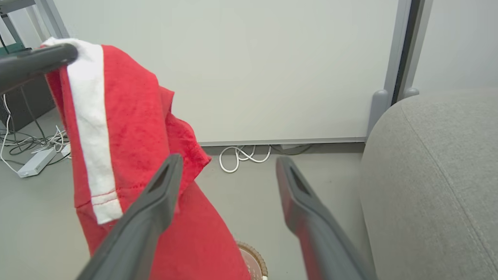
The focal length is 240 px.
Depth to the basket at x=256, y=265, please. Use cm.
41 centimetres
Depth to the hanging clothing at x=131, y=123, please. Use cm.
13 centimetres
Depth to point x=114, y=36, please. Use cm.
71 centimetres
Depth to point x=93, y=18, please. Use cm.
69 centimetres
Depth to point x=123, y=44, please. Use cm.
72 centimetres
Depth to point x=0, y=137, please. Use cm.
140 centimetres
